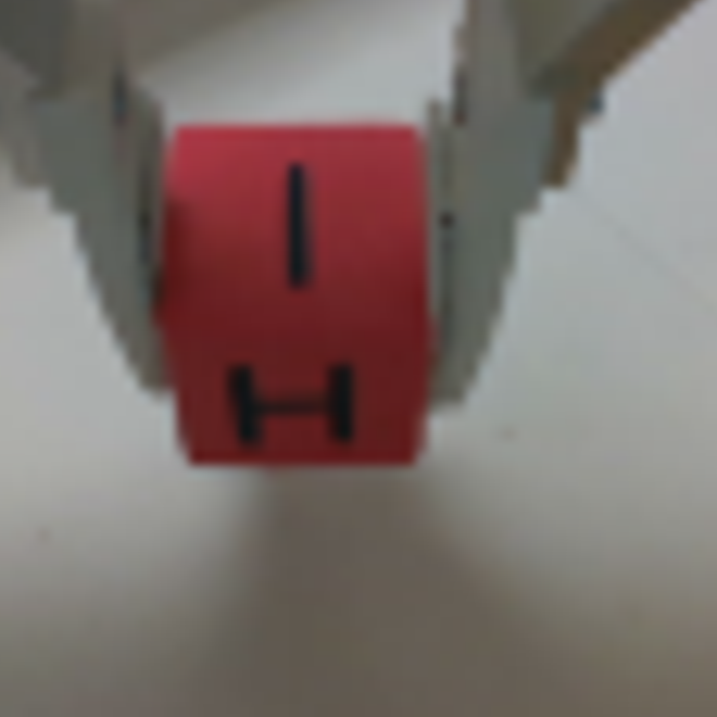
When you look at this picture and think about how far things are from the camera, which would you say is nearer, the spot at (358, 245) or the spot at (6, 308)? -> The spot at (358, 245).
How far does the camera sit from the spot at (308, 81)? I need it in centimetres. -> 29.5 centimeters.
what is distance of the spot at (610, 484) to the camera
I need it in centimetres. -> 23.8 centimeters.
What depth does the camera see the spot at (144, 396) at? I need it in centimetres. -> 24.8 centimeters.
How far is the spot at (698, 584) located from the spot at (308, 81)? I need it in centimetres. -> 14.0 centimeters.
What is the distance between the spot at (358, 245) and the spot at (144, 396), measured point to point? I need it in centimetres. -> 8.6 centimeters.
Is the spot at (698, 584) less than 10 centimeters out from the lens? -> Nope.
